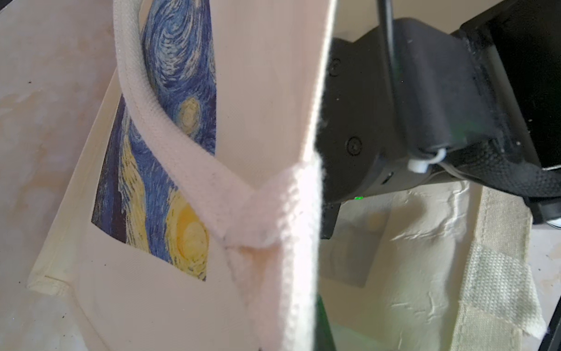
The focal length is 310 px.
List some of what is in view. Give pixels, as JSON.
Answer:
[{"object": "white handle", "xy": [276, 258]}]

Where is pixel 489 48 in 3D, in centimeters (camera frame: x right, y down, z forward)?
(8.6, -4.9, 12.0)

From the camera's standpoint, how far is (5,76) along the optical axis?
1.169 feet

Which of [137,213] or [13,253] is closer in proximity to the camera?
[137,213]

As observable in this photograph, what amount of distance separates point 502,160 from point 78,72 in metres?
0.42

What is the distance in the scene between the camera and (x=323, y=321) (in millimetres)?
84

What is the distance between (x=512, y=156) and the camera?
115 millimetres

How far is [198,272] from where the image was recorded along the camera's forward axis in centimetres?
16.5

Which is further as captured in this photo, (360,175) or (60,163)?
(60,163)

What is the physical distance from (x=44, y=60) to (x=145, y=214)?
11.74 inches

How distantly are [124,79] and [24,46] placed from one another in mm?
305

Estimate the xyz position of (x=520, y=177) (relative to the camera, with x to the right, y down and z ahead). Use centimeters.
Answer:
(9.2, 0.0, 11.7)

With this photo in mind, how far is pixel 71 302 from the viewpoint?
0.32 metres

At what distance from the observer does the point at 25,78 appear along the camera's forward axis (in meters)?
0.36

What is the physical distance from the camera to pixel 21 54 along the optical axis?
0.36 metres

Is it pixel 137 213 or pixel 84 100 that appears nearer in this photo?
pixel 137 213

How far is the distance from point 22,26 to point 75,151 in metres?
0.17

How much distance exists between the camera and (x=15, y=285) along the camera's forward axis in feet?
1.06
